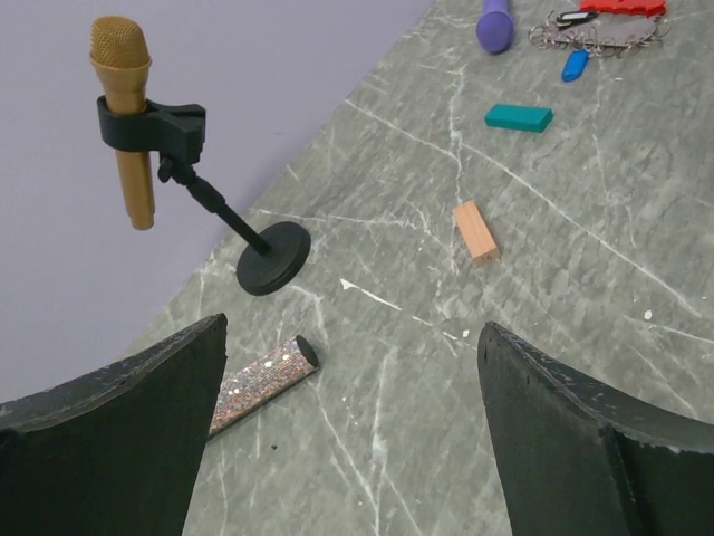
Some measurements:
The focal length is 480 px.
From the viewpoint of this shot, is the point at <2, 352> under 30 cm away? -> no
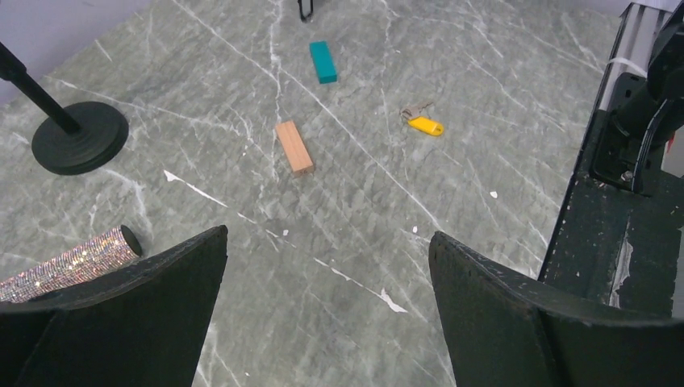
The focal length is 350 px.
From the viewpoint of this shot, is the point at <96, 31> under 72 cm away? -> yes
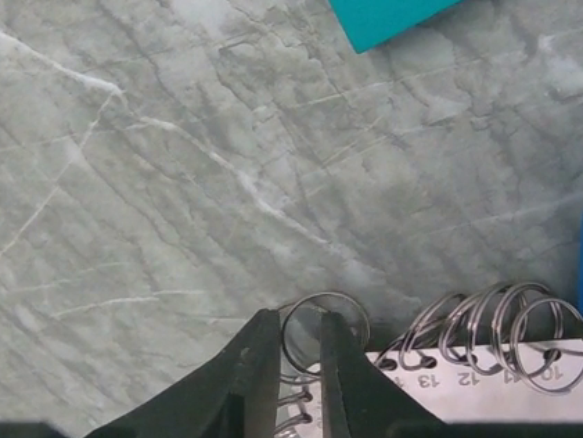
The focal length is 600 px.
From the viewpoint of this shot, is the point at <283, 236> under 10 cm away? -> no
